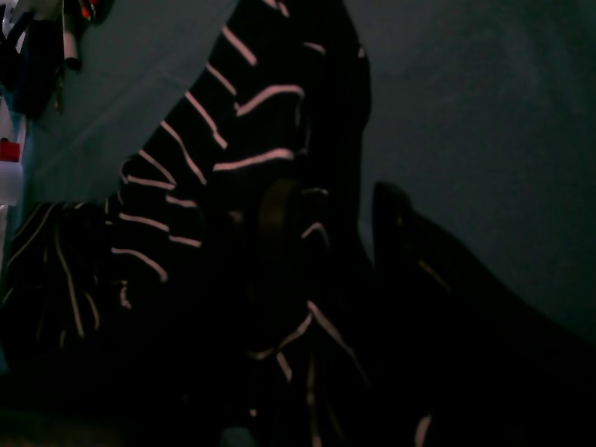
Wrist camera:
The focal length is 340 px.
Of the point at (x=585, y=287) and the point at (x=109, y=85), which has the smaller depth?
the point at (x=585, y=287)
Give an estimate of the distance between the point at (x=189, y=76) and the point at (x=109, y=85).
162 millimeters
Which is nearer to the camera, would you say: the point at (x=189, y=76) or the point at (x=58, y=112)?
the point at (x=189, y=76)
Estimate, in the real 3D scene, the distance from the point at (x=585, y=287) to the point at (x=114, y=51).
475 millimeters
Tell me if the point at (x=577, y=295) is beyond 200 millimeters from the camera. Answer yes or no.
no
